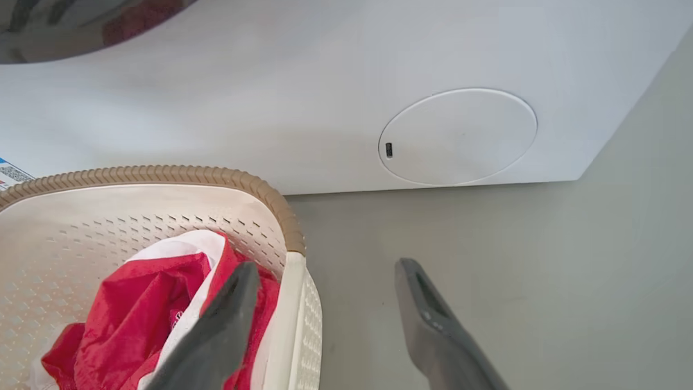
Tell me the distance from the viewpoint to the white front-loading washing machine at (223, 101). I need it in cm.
24.8 centimeters
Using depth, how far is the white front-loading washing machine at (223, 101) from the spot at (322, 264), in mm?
159 millimeters
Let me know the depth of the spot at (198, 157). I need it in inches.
11.7 inches
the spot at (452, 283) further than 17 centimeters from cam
yes
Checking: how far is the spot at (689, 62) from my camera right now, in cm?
34.2 centimeters
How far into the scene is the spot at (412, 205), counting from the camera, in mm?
323 millimeters
